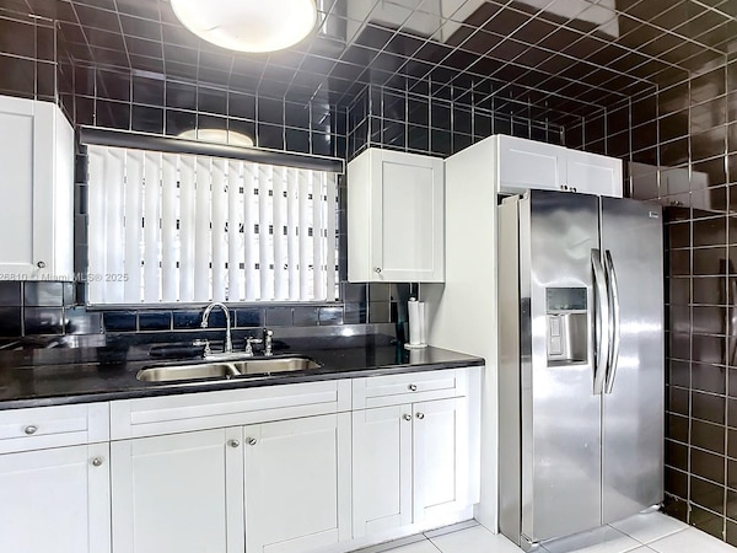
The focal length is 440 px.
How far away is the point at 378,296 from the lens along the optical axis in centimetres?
278

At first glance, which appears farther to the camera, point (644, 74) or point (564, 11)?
point (644, 74)

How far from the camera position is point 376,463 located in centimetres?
204

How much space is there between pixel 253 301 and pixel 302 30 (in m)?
1.44

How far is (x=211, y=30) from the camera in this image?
1.46 metres

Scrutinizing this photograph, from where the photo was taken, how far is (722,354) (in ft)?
7.12

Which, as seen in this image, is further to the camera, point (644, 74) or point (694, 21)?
point (644, 74)

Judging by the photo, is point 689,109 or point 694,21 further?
point 689,109

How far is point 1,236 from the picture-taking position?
5.63ft

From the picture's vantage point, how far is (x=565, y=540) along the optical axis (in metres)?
2.16

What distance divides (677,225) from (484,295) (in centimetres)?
115

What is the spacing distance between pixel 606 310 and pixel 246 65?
2166 mm

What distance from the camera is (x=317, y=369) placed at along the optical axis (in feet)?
6.41

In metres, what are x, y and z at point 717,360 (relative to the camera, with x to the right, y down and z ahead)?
(1.74, 0.42, 2.19)

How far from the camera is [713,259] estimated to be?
7.24 ft

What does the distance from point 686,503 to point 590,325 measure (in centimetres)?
116

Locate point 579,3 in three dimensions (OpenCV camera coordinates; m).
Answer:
(0.86, -1.12, 1.79)

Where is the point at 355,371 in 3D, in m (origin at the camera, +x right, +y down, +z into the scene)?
(-0.06, 0.43, 1.98)

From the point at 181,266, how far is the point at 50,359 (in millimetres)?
727

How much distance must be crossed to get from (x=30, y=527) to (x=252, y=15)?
6.29ft

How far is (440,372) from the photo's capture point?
2.18 metres
